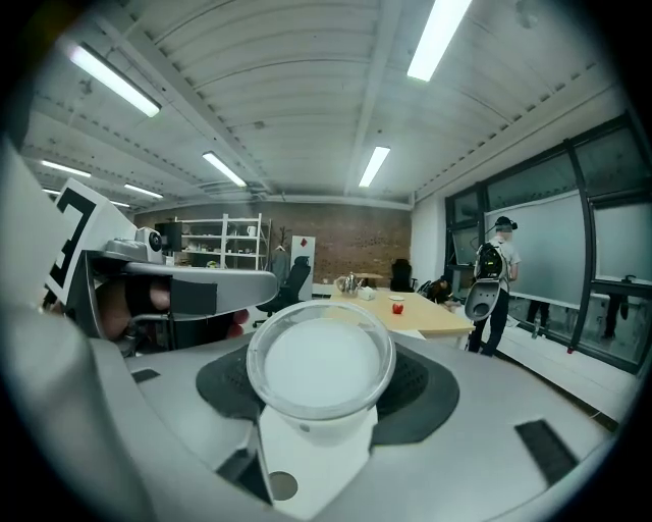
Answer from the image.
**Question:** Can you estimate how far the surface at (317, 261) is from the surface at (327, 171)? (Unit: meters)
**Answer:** 2.10

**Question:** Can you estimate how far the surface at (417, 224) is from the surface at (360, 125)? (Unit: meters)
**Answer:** 2.89

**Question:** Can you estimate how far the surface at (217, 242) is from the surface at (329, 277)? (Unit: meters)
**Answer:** 3.19

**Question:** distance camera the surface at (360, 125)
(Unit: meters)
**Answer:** 1.46

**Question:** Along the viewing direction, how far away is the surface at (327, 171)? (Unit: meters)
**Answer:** 2.94

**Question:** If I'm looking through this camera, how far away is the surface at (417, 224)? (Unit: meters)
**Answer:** 3.52

